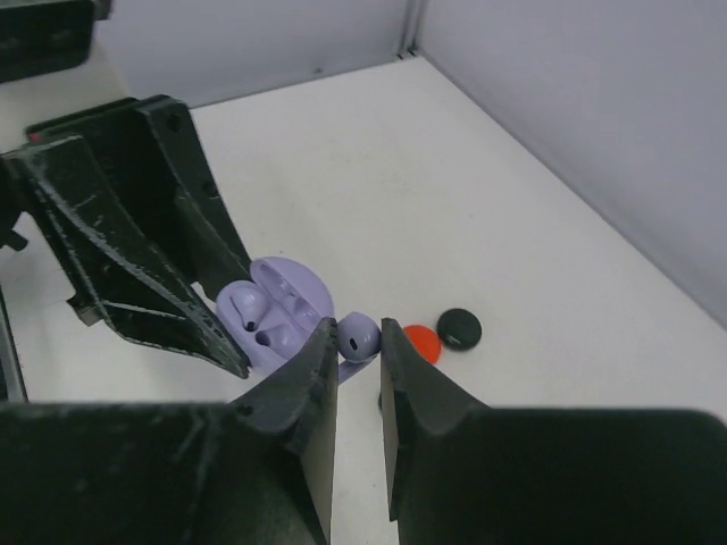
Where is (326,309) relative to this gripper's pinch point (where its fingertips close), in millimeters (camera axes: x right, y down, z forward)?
(-15, -3, 39)

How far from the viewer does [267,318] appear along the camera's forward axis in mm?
190

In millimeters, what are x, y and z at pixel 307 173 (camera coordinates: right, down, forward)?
(-78, -138, 595)

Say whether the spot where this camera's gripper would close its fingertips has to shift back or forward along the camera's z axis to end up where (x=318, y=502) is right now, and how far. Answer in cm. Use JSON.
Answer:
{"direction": "back", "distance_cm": 7.8}

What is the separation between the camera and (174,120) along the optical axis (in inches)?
7.89

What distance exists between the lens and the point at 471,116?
72.1cm

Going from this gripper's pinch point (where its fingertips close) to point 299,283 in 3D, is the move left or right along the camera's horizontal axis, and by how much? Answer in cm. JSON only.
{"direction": "left", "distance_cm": 2.6}

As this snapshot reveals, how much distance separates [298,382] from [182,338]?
142 millimetres

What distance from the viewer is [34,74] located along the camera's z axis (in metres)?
0.172

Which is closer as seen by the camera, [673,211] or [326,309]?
[326,309]

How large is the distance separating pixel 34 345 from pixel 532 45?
72.3cm

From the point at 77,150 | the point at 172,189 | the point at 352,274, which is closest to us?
the point at 77,150

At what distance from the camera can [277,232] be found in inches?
20.95

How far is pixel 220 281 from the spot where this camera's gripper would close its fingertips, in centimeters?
10.0

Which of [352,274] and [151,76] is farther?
[151,76]

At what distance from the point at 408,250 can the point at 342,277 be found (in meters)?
0.093

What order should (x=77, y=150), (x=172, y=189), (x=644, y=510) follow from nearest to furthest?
(x=644, y=510), (x=77, y=150), (x=172, y=189)

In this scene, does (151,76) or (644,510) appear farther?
(151,76)

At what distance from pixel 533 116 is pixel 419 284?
14.35 inches

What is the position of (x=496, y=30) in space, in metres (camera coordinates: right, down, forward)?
(0.204, -0.381, 0.680)

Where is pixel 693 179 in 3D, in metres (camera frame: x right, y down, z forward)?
(0.393, -0.115, 0.524)

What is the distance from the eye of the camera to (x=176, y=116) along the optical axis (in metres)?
0.200

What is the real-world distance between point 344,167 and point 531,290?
294 millimetres

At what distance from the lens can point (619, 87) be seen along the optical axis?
55.6cm

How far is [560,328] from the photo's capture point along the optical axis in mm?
508

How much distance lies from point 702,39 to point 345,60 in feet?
1.827

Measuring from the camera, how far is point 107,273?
0.663 ft
